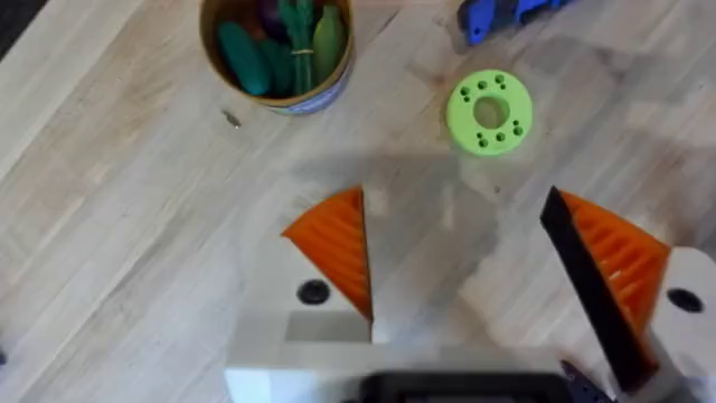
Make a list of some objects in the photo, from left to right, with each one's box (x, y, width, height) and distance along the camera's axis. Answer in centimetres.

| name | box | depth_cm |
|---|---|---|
| green toy vegetable | [217, 21, 55, 74] | 37.2 |
| green toy vegetable | [257, 38, 36, 59] | 40.0 |
| green toy vegetable | [279, 0, 36, 95] | 38.1 |
| green toy vegetable | [313, 4, 33, 79] | 38.1 |
| green plastic ring | [446, 69, 87, 87] | 42.0 |

